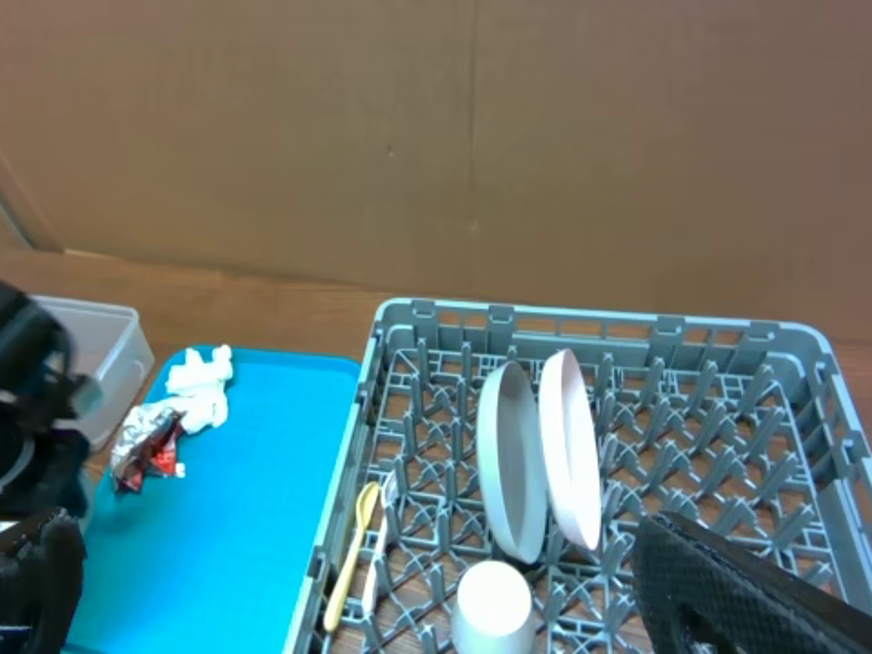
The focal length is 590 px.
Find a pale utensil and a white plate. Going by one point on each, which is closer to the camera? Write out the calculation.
Pale utensil: at (367, 498), depth ≈ 63.3 cm
White plate: at (525, 507), depth ≈ 56.5 cm
Compare the depths: 56.5 < 63.3
Answer: white plate
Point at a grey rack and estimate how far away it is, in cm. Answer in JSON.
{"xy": [734, 447], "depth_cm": 63.5}
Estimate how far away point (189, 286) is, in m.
0.980
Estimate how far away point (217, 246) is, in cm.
96.8
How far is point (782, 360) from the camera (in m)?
0.654
